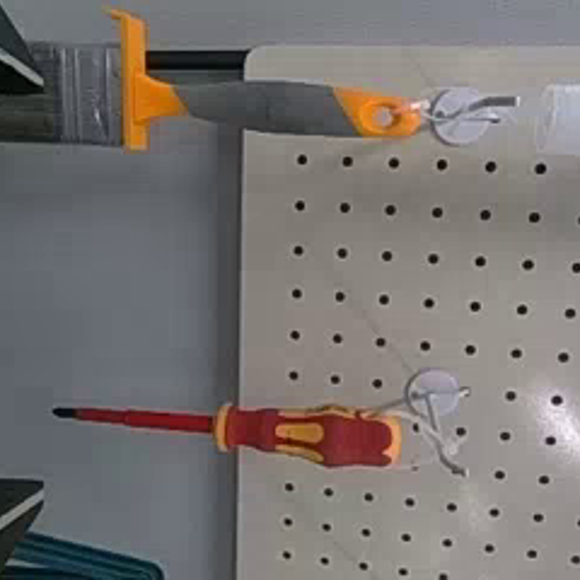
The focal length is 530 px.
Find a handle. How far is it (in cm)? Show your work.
Pixel: (334, 436)
Edges: (216, 436), (399, 436)
Size in the image = 399 - 216 = 183 px
True size ≈ 9.6 cm
Depth = focal length * true size / size in the image = 530 * 9.6 / 183 = 27.8 cm
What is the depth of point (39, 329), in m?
0.424
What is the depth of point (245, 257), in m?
0.351
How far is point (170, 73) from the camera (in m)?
0.357
